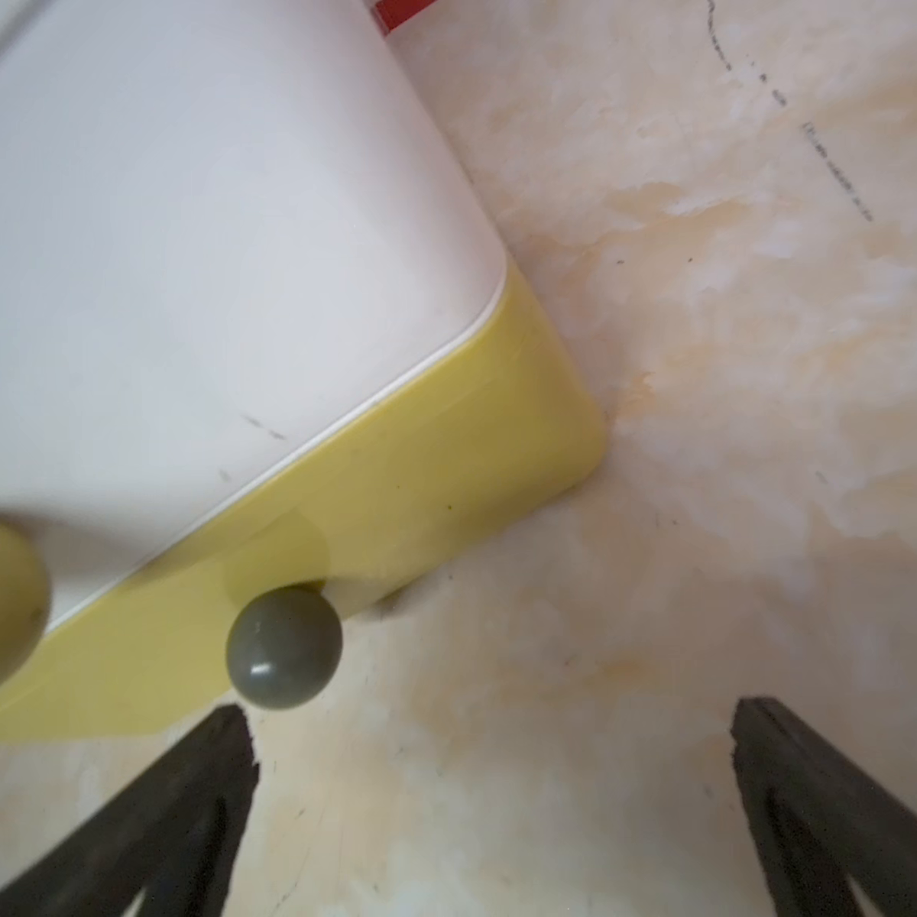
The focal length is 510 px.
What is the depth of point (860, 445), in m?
0.127
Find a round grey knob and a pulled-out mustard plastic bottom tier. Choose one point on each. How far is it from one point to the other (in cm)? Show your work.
Round grey knob: at (283, 647), depth ≈ 12.7 cm
Pulled-out mustard plastic bottom tier: at (487, 434), depth ≈ 11.2 cm
Difference in the image plane ≈ 7.0 cm
Depth difference = 12.7 - 11.2 = 1.5 cm
Total distance = √(difference in the image plane² + depth difference²) = √(7.0² + 1.5²) = 7.2 cm
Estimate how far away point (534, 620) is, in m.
0.145
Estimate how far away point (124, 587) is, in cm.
10.8
